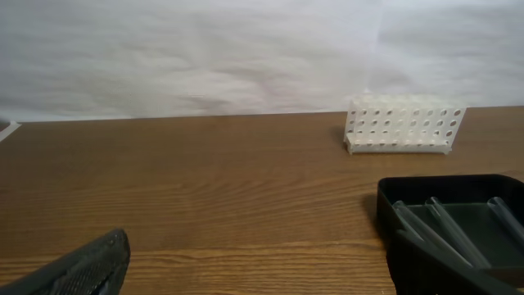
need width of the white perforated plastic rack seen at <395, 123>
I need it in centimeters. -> around 10.1 cm
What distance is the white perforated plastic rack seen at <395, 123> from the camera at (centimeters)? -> around 45.7 cm
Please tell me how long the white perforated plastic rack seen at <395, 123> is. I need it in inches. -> around 7.5 in
